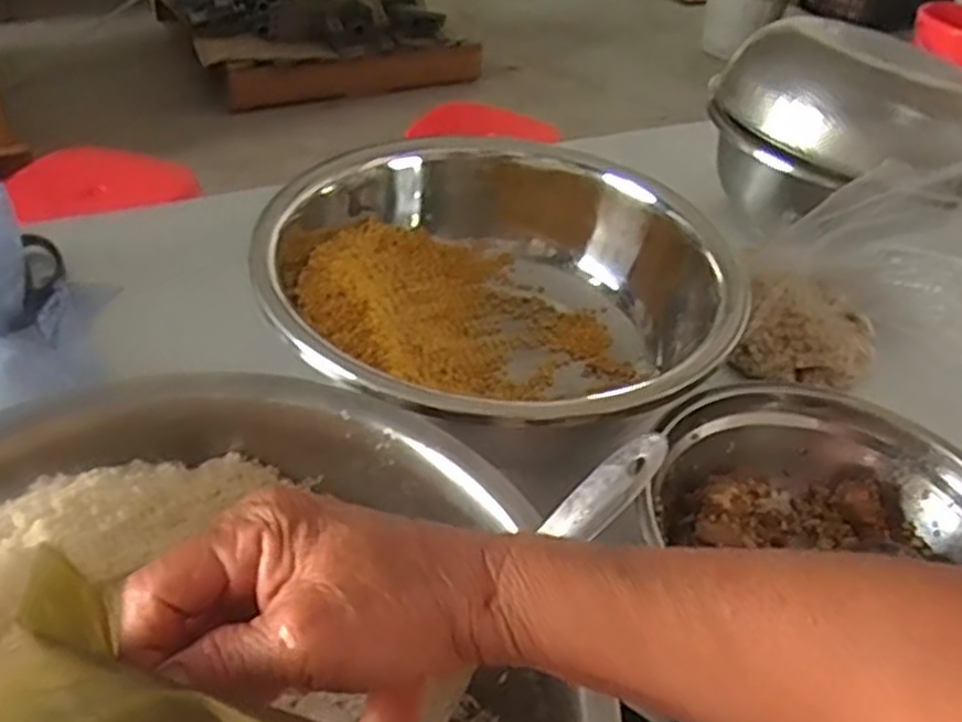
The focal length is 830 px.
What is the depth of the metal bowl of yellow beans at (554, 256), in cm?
62.0
